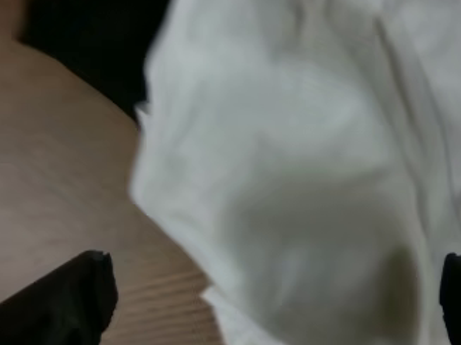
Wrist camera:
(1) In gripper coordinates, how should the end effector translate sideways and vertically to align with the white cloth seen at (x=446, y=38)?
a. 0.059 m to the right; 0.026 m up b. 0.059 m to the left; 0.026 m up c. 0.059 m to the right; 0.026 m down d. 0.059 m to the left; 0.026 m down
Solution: a.
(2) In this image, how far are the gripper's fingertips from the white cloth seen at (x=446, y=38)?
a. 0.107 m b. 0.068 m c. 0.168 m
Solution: a.
